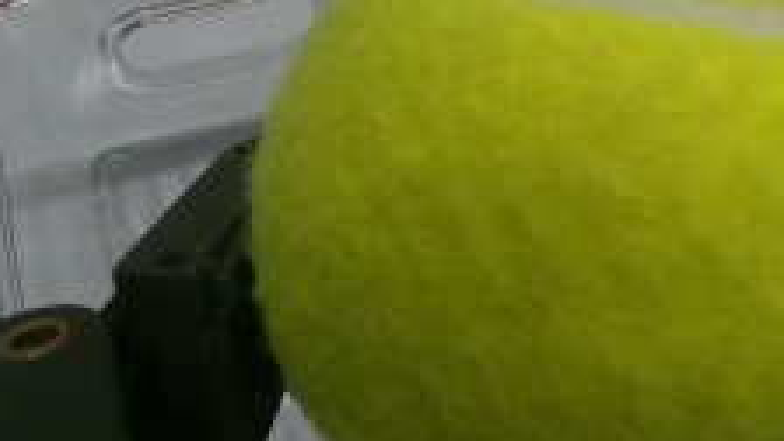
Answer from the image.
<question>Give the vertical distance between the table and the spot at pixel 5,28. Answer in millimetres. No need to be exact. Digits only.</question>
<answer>72</answer>
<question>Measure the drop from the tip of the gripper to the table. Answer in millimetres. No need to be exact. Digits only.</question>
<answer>124</answer>
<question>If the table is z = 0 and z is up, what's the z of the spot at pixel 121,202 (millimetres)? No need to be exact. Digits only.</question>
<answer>0</answer>
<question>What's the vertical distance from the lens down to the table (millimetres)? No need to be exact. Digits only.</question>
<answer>224</answer>
